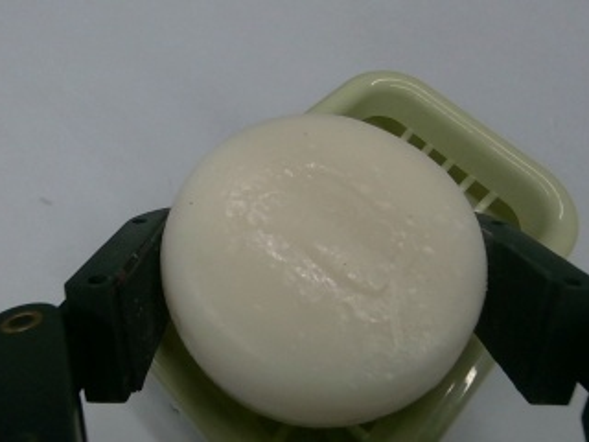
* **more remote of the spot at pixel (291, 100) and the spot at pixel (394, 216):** The spot at pixel (291, 100).
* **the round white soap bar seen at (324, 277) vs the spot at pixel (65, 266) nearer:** The round white soap bar seen at (324, 277).
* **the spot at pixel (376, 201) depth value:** 3 inches.
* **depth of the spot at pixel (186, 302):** 3 inches.
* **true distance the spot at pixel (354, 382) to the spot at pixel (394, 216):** 1 inch.
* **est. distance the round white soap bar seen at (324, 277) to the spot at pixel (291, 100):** 5 inches.
